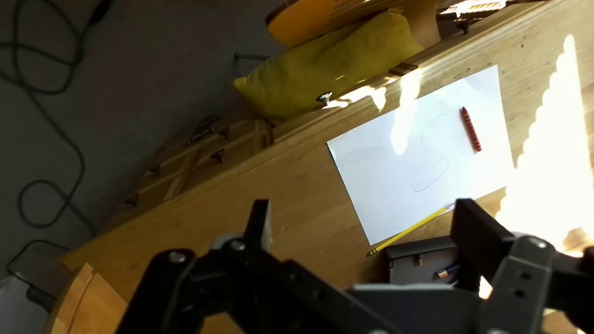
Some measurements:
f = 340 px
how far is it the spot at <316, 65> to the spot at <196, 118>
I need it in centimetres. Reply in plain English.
The segment joining the spot at <316, 65> and the spot at <196, 118> has a length of 64.5 centimetres.
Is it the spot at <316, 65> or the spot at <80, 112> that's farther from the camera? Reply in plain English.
Measured from the camera, the farther of the spot at <316, 65> and the spot at <80, 112> is the spot at <80, 112>.
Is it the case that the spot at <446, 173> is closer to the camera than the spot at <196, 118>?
Yes.
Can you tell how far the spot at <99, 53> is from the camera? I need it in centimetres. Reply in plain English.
The z-distance from the camera to the spot at <99, 53> is 114.6 centimetres.
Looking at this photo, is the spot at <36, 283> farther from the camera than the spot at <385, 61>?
Yes.
